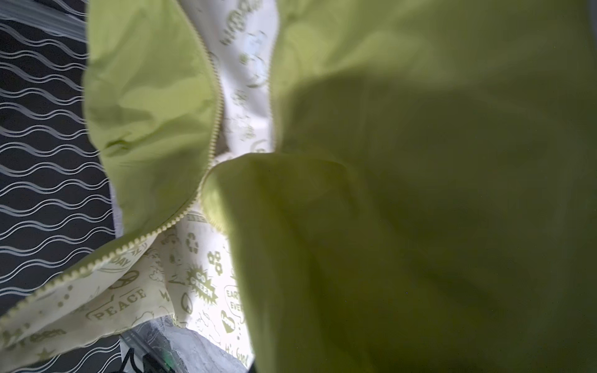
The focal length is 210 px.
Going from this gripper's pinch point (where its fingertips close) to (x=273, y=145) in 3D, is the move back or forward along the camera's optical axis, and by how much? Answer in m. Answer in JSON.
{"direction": "forward", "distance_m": 0.088}

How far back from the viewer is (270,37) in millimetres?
184

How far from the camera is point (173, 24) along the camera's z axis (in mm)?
212

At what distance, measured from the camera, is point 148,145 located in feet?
0.800

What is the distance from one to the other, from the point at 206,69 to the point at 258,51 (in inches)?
2.07

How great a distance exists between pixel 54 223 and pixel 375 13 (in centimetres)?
73.3

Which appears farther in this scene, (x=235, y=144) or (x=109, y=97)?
(x=109, y=97)

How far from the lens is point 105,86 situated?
25.1 cm

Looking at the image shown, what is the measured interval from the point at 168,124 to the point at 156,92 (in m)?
0.033

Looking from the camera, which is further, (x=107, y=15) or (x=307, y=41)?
(x=107, y=15)

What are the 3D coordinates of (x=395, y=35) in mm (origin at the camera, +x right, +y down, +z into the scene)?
(55, -70, 108)

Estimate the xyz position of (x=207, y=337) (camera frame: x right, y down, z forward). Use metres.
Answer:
(-0.114, 0.208, 0.297)

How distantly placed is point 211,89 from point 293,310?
198 mm

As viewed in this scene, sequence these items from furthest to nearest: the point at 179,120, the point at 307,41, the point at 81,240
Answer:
the point at 81,240 → the point at 179,120 → the point at 307,41

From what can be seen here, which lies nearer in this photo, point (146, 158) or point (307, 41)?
point (307, 41)

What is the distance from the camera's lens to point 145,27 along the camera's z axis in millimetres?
229

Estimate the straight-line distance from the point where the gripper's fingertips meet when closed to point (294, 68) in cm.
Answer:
13.8

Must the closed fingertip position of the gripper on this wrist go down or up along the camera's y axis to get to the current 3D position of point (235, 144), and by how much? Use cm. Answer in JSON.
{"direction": "up", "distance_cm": 8.6}

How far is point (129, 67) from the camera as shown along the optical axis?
0.242 m

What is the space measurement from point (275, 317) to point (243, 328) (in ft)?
0.710

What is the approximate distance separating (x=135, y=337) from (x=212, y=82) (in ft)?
1.979

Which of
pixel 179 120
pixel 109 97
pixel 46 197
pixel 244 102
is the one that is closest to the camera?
pixel 244 102

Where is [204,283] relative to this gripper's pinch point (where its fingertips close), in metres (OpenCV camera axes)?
(-0.115, 0.083, 0.196)

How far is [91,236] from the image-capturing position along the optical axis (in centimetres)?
54.5

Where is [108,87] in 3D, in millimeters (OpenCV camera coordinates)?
(-215, -105, 250)

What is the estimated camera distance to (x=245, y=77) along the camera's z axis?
0.208m

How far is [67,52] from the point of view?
0.536 m
